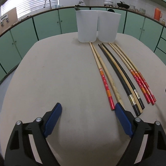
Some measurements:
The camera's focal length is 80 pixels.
The spot at pixel (88, 61) and the spot at pixel (111, 122) differ in depth, and the closer of them is the spot at pixel (111, 122).
The actual distance between the bench at (57, 79) and the spot at pixel (88, 61) is close to 8.5 centimetres.
In the depth comparison of the spot at pixel (94, 107) and the bench at (57, 79), the closer one is the spot at pixel (94, 107).
The z-distance from the camera to the spot at pixel (74, 148) is 7.9 centimetres.
Of the spot at pixel (104, 137) and the spot at pixel (70, 43), nearest the camera position is the spot at pixel (104, 137).
The estimated distance from the spot at pixel (94, 107) to the spot at pixel (104, 137) is 5.0 centimetres.
The camera is separated from the spot at pixel (125, 64) by 17.7 centimetres.
